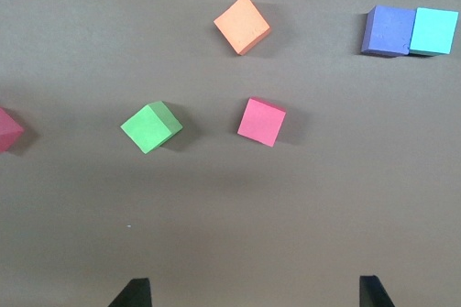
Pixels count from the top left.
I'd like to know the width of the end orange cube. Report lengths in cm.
6.2 cm.
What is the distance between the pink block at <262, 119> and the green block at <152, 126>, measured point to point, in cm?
17.6 cm.
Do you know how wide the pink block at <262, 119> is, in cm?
6.1 cm.
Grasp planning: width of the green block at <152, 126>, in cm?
7.4 cm.
